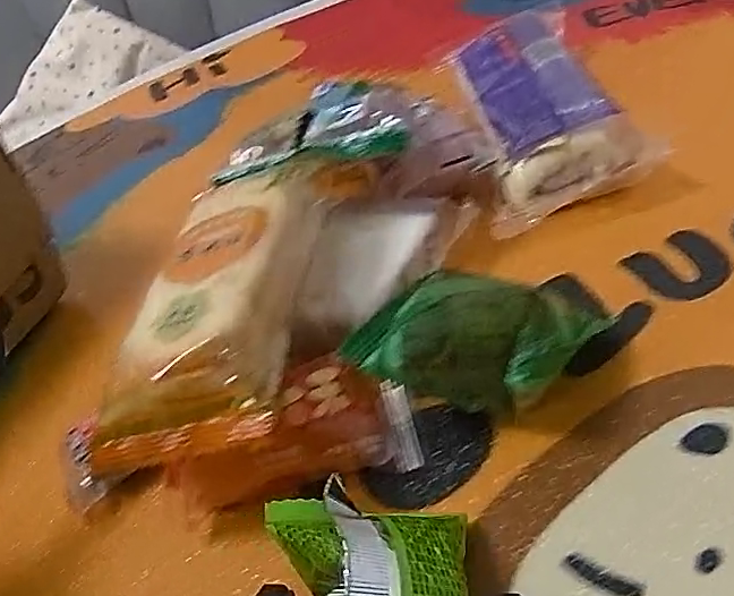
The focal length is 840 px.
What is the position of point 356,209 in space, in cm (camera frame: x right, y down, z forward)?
(-0.3, -2.8, 26.7)

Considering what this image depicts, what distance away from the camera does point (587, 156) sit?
0.890 ft

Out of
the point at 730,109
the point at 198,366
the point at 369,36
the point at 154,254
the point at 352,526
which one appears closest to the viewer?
the point at 352,526

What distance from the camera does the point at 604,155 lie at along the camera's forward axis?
270mm

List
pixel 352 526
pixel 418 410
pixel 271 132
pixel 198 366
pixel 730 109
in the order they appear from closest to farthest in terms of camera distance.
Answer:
1. pixel 352 526
2. pixel 198 366
3. pixel 418 410
4. pixel 271 132
5. pixel 730 109

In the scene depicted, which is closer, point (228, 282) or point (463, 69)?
point (228, 282)

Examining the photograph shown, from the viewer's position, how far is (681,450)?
0.627 ft

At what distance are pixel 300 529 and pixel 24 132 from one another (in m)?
0.968

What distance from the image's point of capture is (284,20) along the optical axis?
1.810 ft

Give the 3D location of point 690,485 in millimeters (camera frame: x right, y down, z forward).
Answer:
(75, 42, 183)

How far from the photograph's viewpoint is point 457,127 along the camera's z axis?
29.7 cm

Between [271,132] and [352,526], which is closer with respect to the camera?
[352,526]

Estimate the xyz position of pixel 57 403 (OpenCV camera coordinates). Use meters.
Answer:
(-0.110, 0.035, 0.285)

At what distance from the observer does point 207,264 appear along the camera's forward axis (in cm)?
21.3

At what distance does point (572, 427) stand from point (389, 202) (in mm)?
100

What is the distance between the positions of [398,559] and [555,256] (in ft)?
0.501

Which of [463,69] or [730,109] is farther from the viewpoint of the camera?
[463,69]

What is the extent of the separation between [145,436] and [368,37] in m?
0.339

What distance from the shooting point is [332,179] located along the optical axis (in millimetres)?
256

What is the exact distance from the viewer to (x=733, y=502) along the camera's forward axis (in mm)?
175

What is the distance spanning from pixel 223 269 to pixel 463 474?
0.078 m

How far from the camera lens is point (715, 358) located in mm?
211

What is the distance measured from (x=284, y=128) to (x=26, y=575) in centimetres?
16.2
